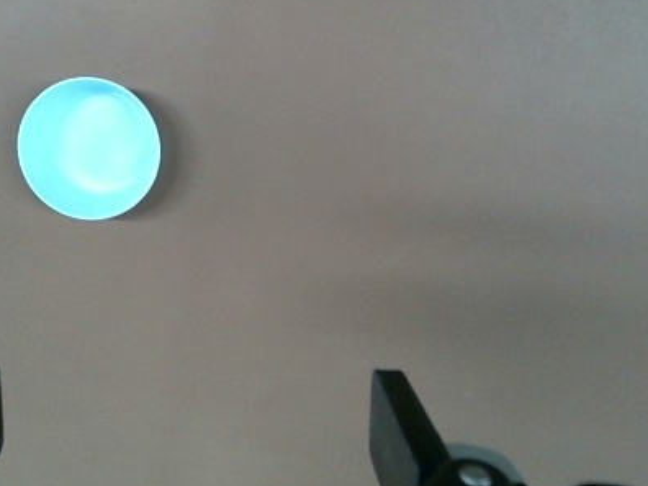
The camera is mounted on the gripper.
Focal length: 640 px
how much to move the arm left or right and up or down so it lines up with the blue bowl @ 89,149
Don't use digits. eleven centimetres to the left, two centimetres up
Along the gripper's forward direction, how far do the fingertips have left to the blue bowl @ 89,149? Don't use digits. forty centimetres
